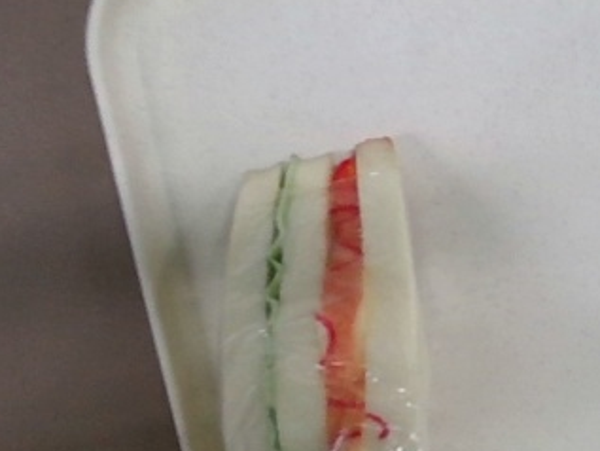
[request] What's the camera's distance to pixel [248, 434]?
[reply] Approx. 16.0 cm.
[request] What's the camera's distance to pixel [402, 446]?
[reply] Approx. 15.2 cm.
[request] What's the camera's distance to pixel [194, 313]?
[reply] Approx. 23.8 cm.
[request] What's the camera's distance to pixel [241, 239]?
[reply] Approx. 18.9 cm.
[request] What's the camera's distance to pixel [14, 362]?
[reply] Approx. 25.0 cm.
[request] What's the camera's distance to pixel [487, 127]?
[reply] Approx. 21.7 cm.
